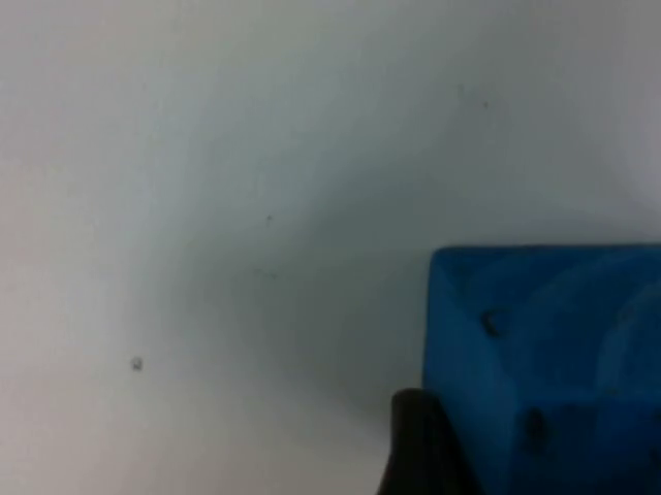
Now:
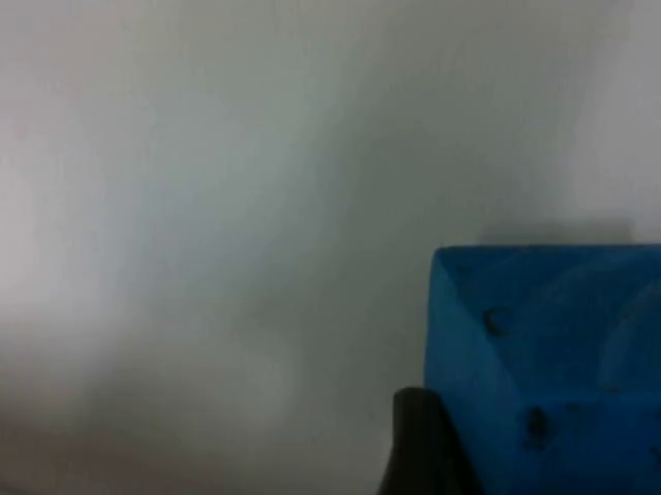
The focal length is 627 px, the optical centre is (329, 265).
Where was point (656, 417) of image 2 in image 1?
on the gripper
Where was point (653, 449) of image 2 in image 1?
on the gripper
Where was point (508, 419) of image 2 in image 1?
on the gripper
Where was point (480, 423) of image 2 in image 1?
on the gripper
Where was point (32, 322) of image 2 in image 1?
out of view
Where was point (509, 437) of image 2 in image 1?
on the gripper
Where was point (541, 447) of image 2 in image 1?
on the gripper
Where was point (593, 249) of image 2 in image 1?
on the gripper
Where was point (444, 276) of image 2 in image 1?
on the gripper
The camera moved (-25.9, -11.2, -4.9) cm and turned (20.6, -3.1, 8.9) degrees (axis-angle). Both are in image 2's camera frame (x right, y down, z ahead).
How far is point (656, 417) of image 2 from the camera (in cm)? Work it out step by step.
In image 1: it moves with the camera, so can't triangulate
Depth ≈ 7.6 cm
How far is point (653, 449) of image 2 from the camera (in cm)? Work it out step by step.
In image 1: it moves with the camera, so can't triangulate
Depth ≈ 7.7 cm
